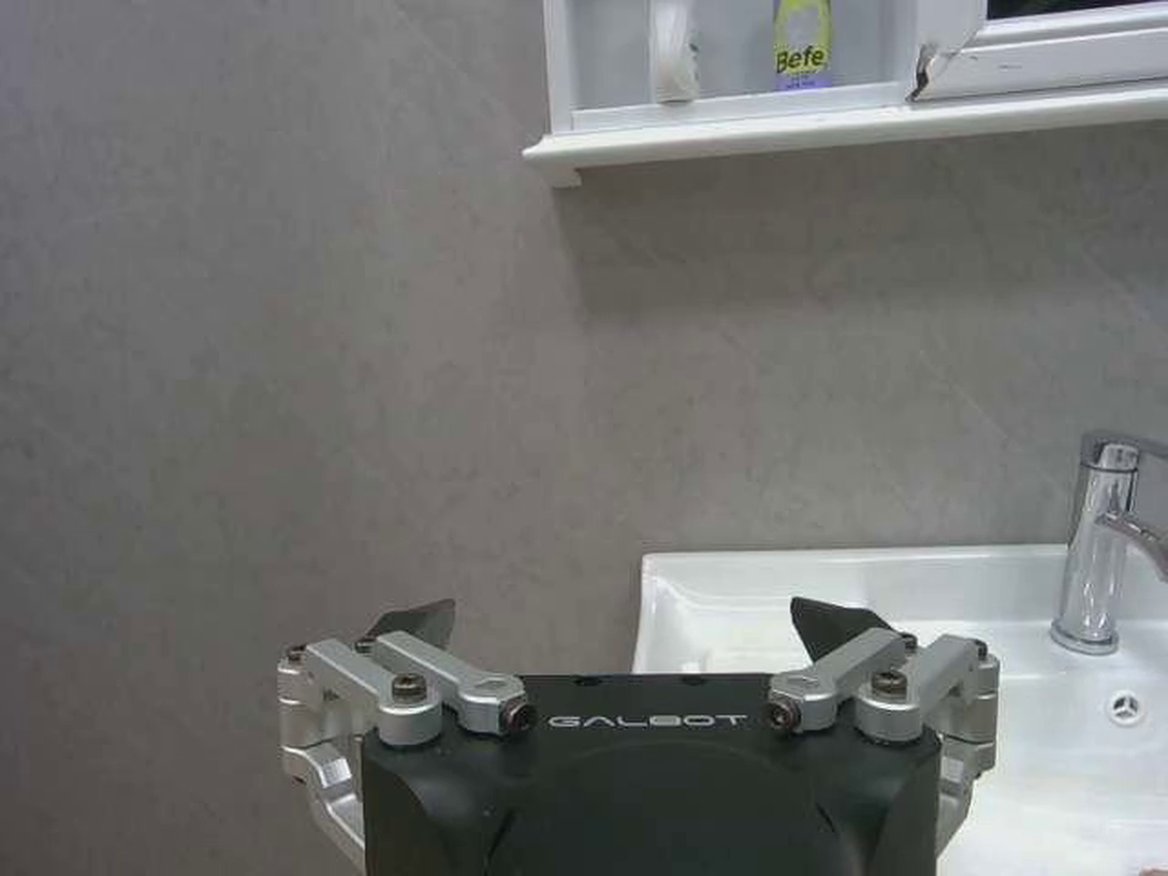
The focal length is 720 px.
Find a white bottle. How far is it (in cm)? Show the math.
Location: (679, 86)
Edges: (650, 51), (696, 51)
Span in the image = 696 − 650 = 46 px
True span ≈ 3.6 cm
Depth = focal length × true span / span in the image = 720 × 3.6 / 46 = 56.3 cm
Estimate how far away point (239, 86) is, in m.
0.695
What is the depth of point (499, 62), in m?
0.665
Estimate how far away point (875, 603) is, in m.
0.691
